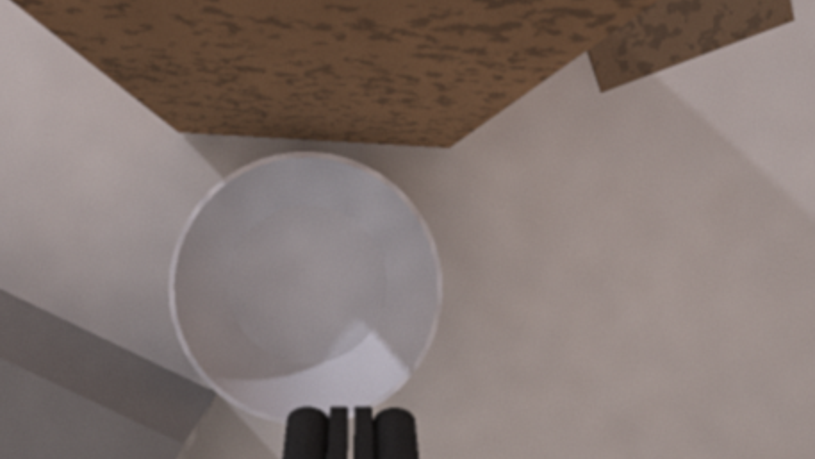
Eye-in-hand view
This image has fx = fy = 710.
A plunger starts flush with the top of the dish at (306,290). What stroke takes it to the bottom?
2.0 centimeters.

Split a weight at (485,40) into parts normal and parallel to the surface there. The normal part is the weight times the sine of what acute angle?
0°.

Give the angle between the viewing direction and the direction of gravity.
7°.

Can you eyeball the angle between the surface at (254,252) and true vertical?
90°.

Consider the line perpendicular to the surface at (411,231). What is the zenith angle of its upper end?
71°.

